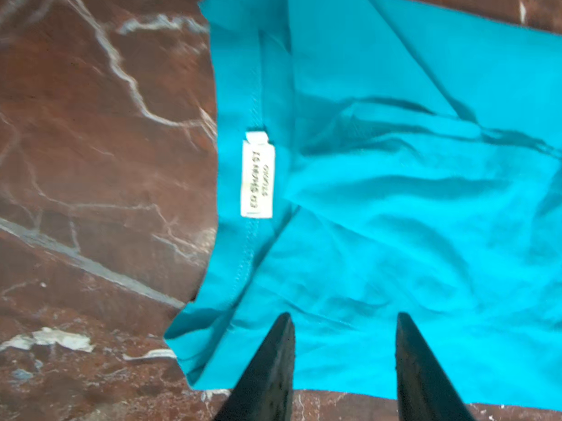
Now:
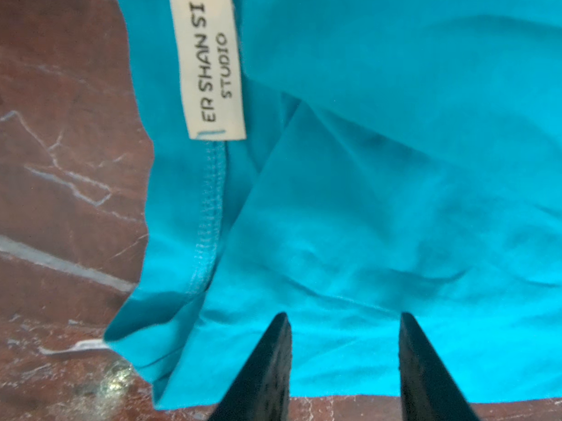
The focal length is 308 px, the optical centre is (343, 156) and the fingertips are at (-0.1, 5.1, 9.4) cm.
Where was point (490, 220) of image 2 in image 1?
[405, 271]
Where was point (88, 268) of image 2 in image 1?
[171, 297]
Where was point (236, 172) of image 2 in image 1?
[263, 235]
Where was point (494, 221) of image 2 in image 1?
[407, 272]
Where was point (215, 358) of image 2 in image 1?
[235, 353]
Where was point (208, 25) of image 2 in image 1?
[260, 161]
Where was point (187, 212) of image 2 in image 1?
[233, 257]
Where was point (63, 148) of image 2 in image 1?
[176, 225]
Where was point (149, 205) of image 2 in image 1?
[212, 253]
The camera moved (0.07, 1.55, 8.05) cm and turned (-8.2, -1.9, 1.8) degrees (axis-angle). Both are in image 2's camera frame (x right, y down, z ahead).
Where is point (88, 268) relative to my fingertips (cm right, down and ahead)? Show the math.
Same point in image 1: (171, 297)
Lens distortion: small
Corrected for the turn = (171, 297) rotated by (8.2, 1.9, -1.8) degrees = (196, 249)
Shift in x = 196 − 88 = 108 px
Pixels from centre = 196 − 343 = -147 px
Depth = (focal length × move right − pixels from centre × move ahead) ÷ shift = (308 × 0.07 − (-147) × 8.05) ÷ 108 = (21.56 − (-1183.35)) ÷ 108 = 1204.91 ÷ 108 = 11.2 cm
Right of the camera ≈ -9.4 cm
Down from the camera ≈ 3.8 cm
From the fingertips = (right, down, depth) − fingertips = (-9.4, 3.8, 11.2) − (-0.1, 5.1, 9.4) = (-9.3, -1.3, 1.8) cm
Between the fingers? no
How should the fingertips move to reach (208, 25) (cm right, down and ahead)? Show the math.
Same point in image 1: (260, 161)
Lens distortion: small, but non-square pixels can throw off triangulation
Depth ≈ 7.9 cm
Right of the camera ≈ -3.5 cm
Down from the camera ≈ -3.2 cm
From the fingertips = (right, down, depth) − fingertips = (-3.5, -3.2, 7.9) − (-0.1, 5.1, 9.4) = (-3.4, -8.3, -1.5) cm
Between the fingers? no
